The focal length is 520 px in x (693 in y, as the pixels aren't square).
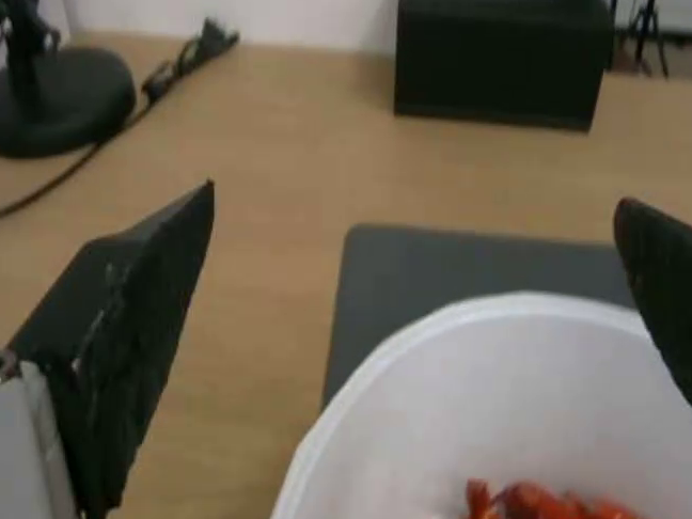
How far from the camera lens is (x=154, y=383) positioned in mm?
103

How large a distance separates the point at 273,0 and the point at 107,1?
215 mm

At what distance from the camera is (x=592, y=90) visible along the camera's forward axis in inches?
19.07

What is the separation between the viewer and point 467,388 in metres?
0.242

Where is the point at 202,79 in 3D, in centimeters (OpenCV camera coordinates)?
(-16.2, -15.4, 58.9)

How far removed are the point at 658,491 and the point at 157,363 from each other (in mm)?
230

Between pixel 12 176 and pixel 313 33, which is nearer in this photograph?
pixel 12 176

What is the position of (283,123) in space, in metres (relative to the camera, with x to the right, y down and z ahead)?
(-0.063, -0.105, 0.528)

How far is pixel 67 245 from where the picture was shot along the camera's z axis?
1.370 feet

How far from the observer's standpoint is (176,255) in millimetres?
110

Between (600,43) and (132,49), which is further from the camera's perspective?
(132,49)

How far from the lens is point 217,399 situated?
0.330 metres

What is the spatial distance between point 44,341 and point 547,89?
0.495 meters

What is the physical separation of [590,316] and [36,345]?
8.65 inches

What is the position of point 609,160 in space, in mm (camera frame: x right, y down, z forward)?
(253, -71, 480)

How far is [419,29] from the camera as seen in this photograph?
1.576 feet

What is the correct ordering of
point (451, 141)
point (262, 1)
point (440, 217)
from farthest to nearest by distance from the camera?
point (262, 1)
point (451, 141)
point (440, 217)

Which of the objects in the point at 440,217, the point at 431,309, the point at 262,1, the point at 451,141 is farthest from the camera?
the point at 262,1

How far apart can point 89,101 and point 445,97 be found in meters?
0.349

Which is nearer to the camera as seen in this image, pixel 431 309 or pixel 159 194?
pixel 431 309

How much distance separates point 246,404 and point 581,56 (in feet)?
1.251

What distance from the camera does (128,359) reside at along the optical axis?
0.092 m

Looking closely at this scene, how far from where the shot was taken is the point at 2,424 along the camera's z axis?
0.071 metres
